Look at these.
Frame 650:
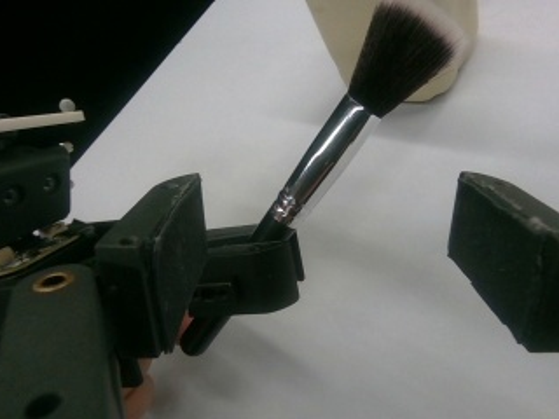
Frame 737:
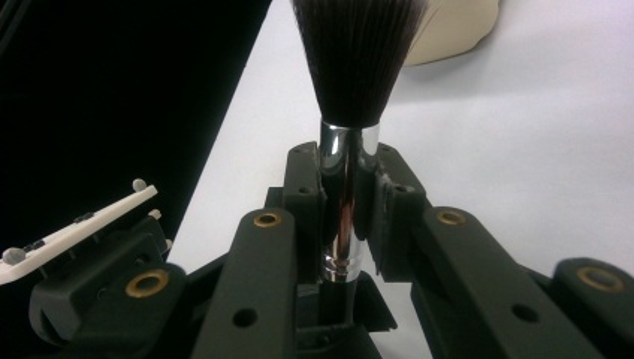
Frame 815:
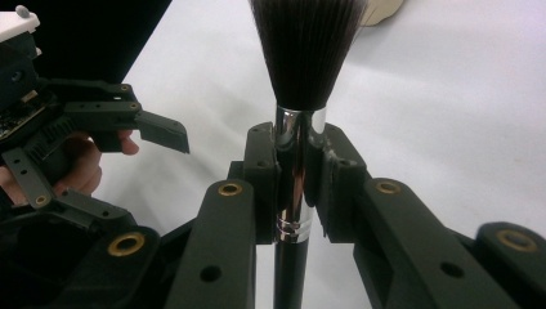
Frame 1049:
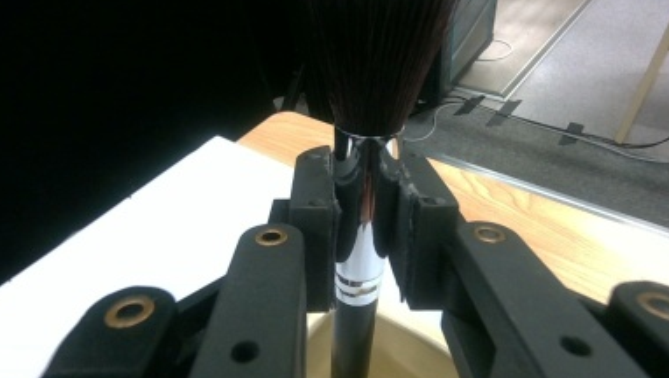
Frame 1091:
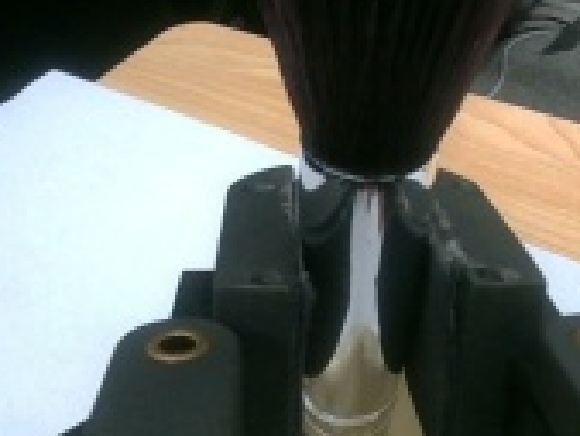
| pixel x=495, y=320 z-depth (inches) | 3.1 |
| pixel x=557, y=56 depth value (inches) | 60.4 |
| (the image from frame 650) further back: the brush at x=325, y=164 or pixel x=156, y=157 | pixel x=156, y=157 |
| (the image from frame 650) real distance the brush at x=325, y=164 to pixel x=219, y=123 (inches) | 10.2 |
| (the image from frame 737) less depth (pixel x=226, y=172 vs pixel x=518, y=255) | pixel x=518, y=255 |
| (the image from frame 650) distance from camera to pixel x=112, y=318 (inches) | 2.9 |
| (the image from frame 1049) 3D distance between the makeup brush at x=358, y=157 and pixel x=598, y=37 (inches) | 90.3 |
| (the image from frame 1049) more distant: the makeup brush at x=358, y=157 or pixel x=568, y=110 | pixel x=568, y=110 |
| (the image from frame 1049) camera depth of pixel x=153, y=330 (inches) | 2.2 |
